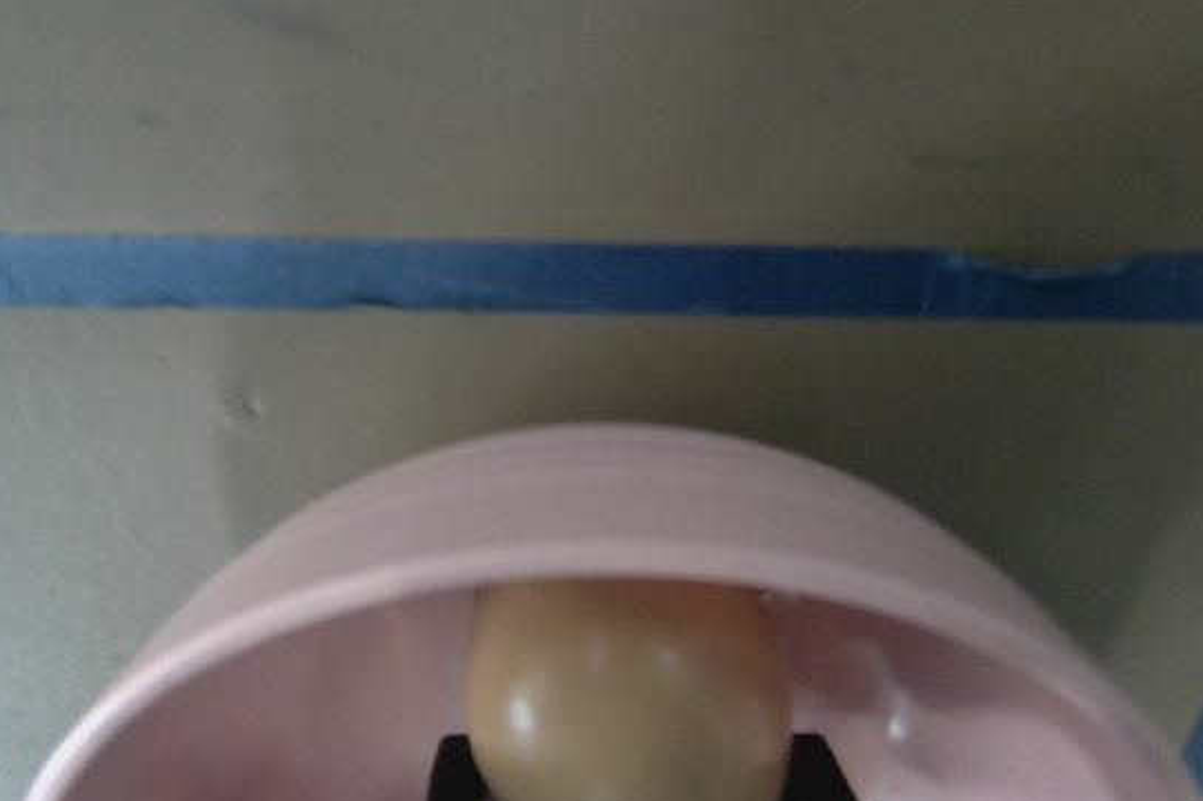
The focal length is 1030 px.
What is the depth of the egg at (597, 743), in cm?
13.4
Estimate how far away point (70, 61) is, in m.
0.116
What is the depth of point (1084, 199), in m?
0.122
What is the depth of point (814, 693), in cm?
15.7
